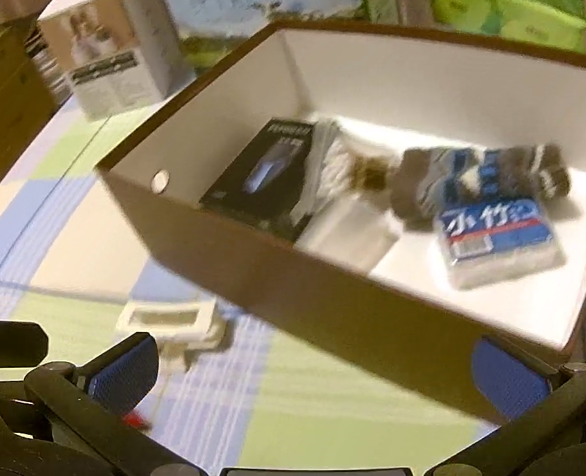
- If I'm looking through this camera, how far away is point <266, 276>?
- The range from the camera to point <266, 276> is 288 millimetres.
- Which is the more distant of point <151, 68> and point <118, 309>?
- Ranking point <151, 68> and point <118, 309> by depth, the farther comes out as point <151, 68>.
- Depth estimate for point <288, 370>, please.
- The distance between the lens and point <288, 370> is 330 millimetres.
